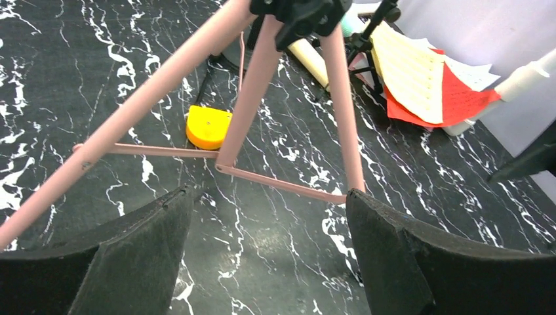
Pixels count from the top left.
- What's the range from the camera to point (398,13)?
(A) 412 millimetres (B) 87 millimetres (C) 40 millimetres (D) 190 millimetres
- (A)
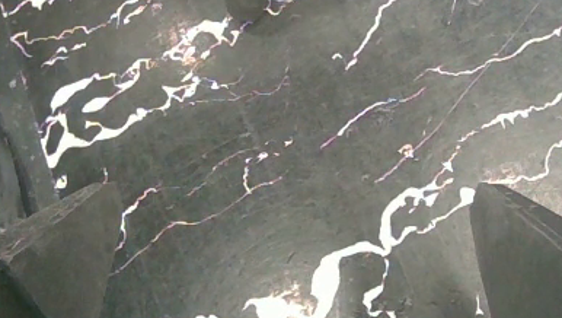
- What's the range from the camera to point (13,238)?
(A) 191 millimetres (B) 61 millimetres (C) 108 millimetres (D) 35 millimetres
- (C)
